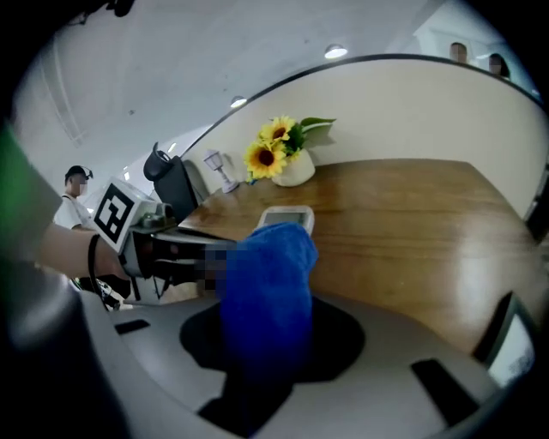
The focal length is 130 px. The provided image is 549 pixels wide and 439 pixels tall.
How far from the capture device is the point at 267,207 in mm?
306

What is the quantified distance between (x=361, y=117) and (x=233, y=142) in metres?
0.441

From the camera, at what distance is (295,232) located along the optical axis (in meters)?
0.101

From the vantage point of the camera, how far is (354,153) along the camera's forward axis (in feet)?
1.014

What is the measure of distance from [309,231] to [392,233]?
114mm

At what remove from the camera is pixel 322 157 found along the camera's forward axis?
358 mm

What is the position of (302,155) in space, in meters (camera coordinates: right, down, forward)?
(0.068, -0.164, 0.300)

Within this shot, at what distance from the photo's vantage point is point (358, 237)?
15.6 centimetres

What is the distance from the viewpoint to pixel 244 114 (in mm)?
359

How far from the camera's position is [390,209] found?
16.2cm

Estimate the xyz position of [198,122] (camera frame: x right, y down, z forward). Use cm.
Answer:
(-257.9, -333.7, 334.0)

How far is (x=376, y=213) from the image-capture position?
0.559ft

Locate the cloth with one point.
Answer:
(269, 279)

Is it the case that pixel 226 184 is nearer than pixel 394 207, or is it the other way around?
pixel 394 207

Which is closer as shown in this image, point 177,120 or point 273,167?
point 273,167

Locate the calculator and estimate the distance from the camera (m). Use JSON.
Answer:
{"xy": [287, 217], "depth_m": 0.203}

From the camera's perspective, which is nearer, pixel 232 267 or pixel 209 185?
pixel 232 267

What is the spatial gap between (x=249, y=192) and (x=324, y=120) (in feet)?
1.008

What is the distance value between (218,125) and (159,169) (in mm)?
509
